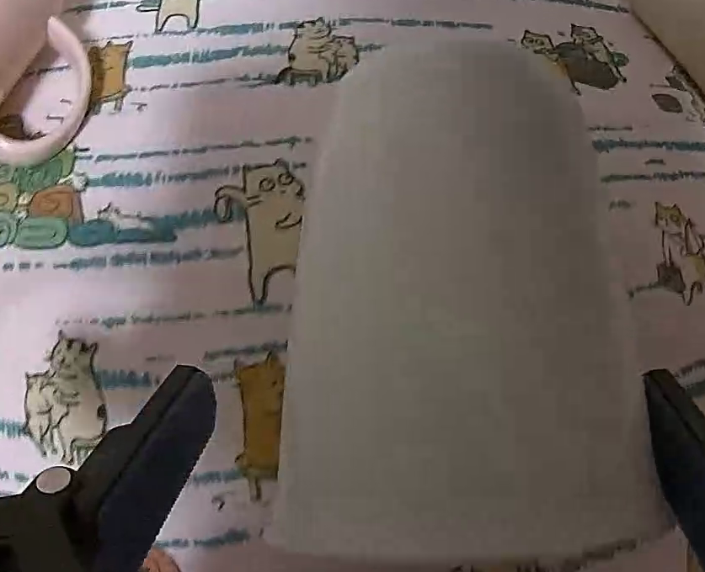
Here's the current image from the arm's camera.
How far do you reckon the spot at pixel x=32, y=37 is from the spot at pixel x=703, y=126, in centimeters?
About 30.6 cm apart.
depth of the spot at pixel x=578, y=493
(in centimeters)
Depth: 8.4 cm.
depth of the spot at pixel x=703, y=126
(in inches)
Around 8.1 in.
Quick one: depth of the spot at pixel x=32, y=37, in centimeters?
That's 15.5 cm.
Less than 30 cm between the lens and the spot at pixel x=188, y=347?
Yep
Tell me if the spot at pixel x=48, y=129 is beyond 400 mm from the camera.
Nope
